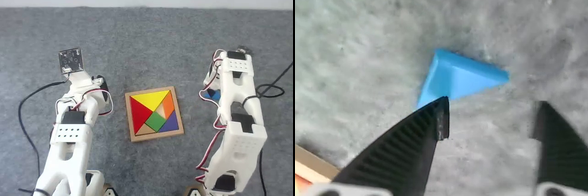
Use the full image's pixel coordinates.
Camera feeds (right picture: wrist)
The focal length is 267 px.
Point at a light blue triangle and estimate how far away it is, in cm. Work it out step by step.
Position in the image: (456, 79)
Edge pixels: (453, 53), (464, 95)
Span in pixels = √((464 − 453)² + (95 − 53)²) = 43 px
Actual span ≈ 2.2 cm
Depth = focal length × actual span ÷ span in pixels = 267 × 2.2 ÷ 43 = 13.7 cm
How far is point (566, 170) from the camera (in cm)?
8.4
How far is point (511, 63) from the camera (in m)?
0.127
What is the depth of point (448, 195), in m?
0.167
